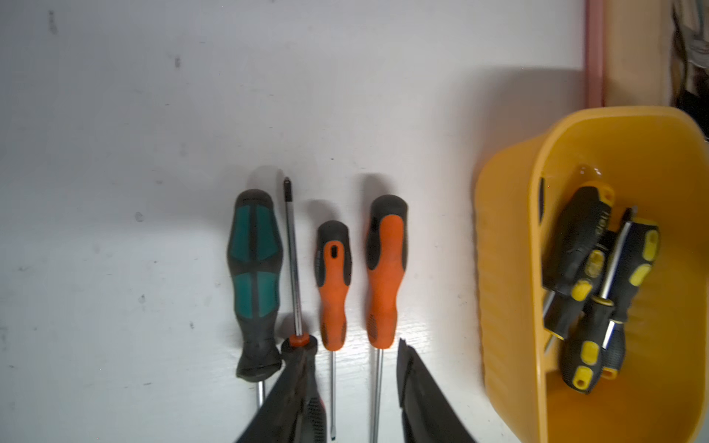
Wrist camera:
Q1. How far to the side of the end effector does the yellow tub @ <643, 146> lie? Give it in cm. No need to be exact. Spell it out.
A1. right twenty-one centimetres

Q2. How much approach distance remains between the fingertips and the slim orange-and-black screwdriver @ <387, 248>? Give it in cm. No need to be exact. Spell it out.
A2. seven centimetres

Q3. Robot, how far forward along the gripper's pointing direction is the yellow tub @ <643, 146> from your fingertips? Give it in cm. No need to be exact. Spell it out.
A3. twelve centimetres

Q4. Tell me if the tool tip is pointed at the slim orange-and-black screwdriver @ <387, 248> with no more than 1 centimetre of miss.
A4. no

